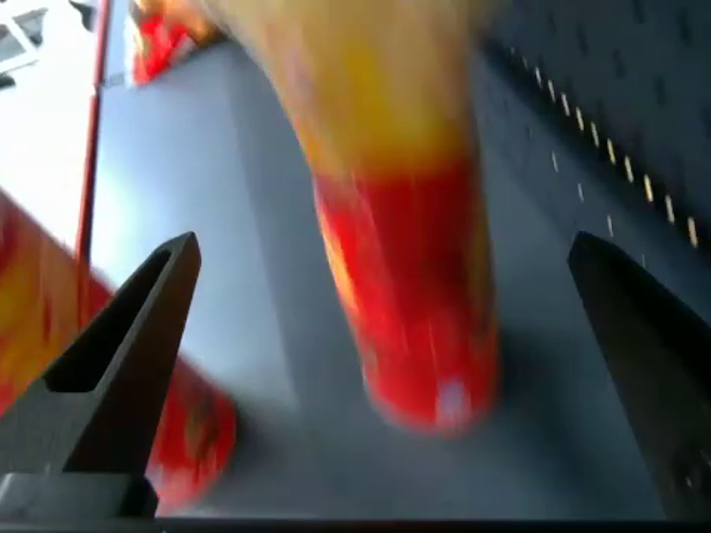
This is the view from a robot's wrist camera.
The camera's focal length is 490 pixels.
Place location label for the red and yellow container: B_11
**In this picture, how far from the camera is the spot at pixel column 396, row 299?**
14.9 cm

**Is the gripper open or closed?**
It is open.

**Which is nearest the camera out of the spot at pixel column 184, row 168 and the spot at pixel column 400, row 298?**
the spot at pixel column 400, row 298

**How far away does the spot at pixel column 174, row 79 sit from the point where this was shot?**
45.8 cm

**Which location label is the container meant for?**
The container is meant for location B_11.

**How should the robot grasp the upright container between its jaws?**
Center the jaws around its sides and close gently so it isn't crushed or tipped.

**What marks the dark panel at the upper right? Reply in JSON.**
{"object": "dark panel", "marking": "rows of small slots"}

